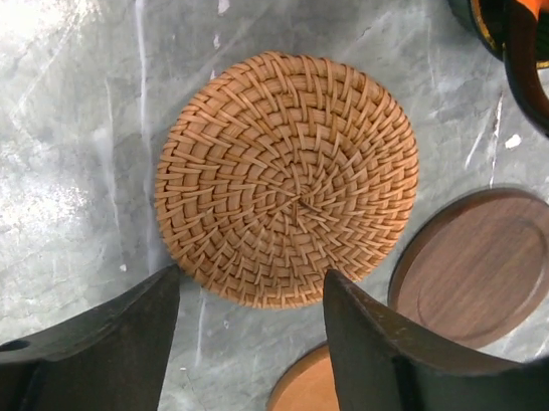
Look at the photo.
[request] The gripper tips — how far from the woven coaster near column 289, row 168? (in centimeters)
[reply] It measures 4 centimeters.
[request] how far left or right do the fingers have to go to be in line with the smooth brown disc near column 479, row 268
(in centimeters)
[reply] 10 centimeters right, more or less.
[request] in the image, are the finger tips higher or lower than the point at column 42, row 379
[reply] The finger tips are higher in the image.
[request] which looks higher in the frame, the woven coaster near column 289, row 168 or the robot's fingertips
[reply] In the frame, the woven coaster near column 289, row 168 appears higher than the robot's fingertips.
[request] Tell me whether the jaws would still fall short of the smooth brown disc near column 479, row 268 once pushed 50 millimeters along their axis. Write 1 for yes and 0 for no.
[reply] 0
